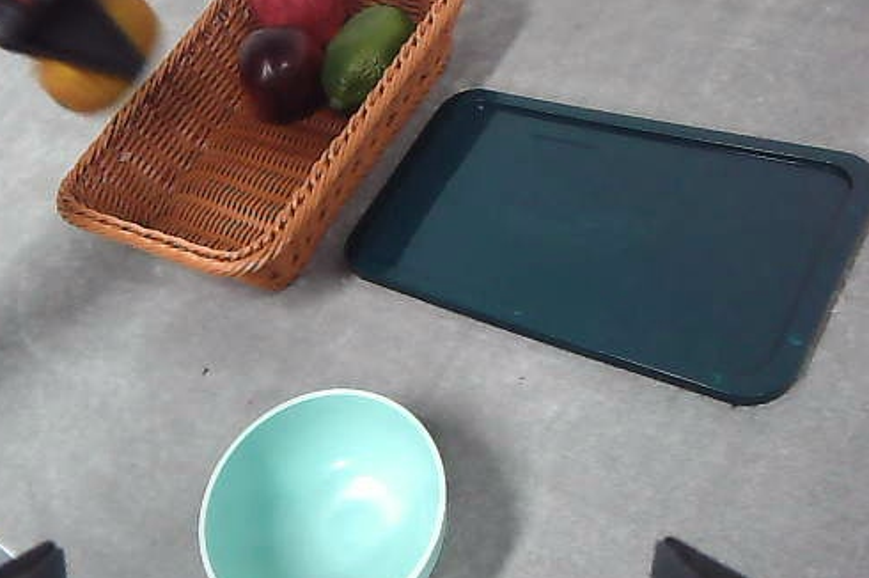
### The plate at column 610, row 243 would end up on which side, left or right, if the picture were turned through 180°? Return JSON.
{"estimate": "left"}

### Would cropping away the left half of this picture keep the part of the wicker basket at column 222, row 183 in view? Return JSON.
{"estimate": "no"}

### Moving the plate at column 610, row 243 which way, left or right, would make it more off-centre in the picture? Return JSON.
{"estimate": "right"}

